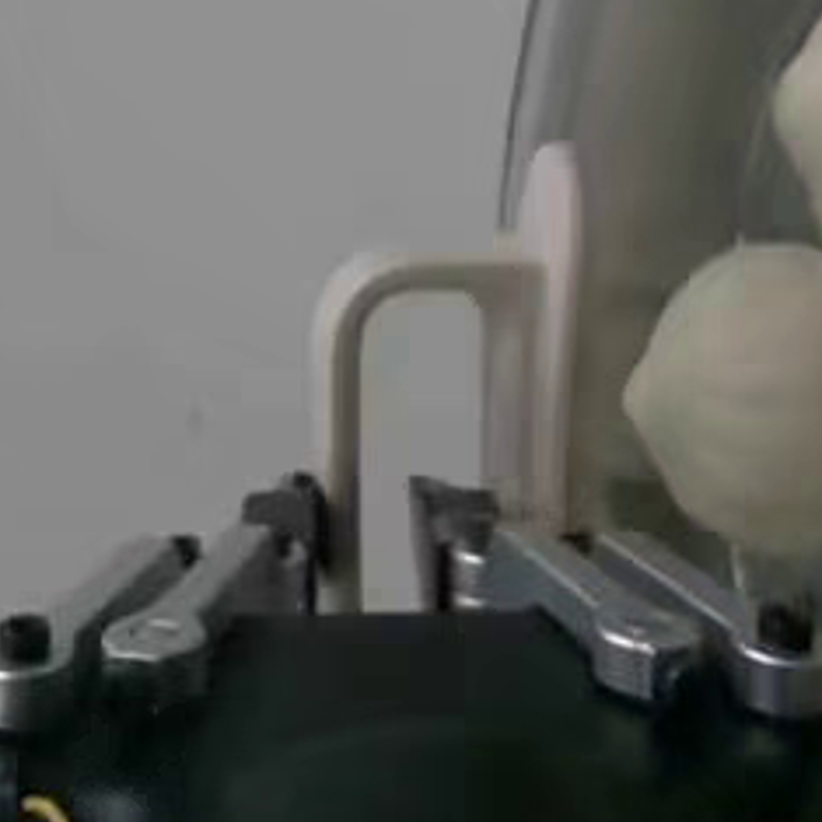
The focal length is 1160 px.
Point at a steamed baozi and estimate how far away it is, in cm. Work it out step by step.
Pixel: (753, 390)
Opposite edges: (753, 246), (753, 547)
Size in pixels = 547 - 246 = 301 px
Real size ~ 7.5 cm
Depth = focal length * real size / size in pixels = 1160 * 7.5 / 301 = 28.9 cm
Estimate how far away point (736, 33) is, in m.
0.28
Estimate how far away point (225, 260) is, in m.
0.51
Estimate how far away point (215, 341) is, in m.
0.52
